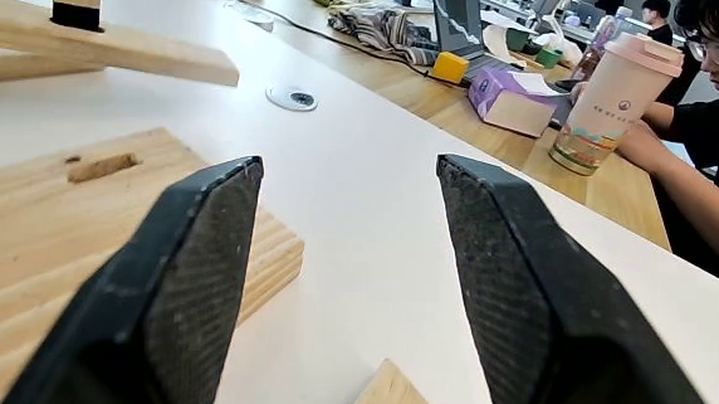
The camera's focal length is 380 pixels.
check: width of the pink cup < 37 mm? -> No
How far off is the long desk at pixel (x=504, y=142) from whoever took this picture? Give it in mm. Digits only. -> 569
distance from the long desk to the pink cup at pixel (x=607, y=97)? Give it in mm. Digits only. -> 138
